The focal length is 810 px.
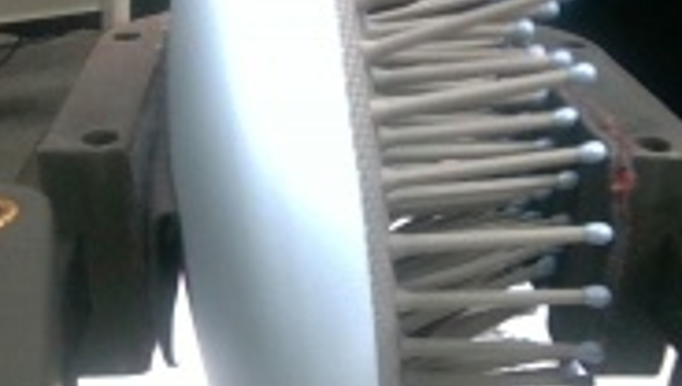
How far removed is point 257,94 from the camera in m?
0.078

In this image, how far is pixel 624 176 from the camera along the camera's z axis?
0.285ft

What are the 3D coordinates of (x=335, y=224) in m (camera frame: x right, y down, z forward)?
(-0.001, 0.003, 0.076)

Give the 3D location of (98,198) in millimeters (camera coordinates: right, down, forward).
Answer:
(-25, 1, 81)

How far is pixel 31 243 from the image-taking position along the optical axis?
7.2cm

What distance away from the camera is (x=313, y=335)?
7.6cm

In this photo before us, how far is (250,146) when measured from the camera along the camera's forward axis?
0.077 m

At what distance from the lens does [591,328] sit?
0.092 meters

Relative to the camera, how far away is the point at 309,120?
0.255ft

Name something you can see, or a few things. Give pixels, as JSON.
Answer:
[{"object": "bristles", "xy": [479, 157]}]

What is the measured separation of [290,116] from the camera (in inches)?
3.05
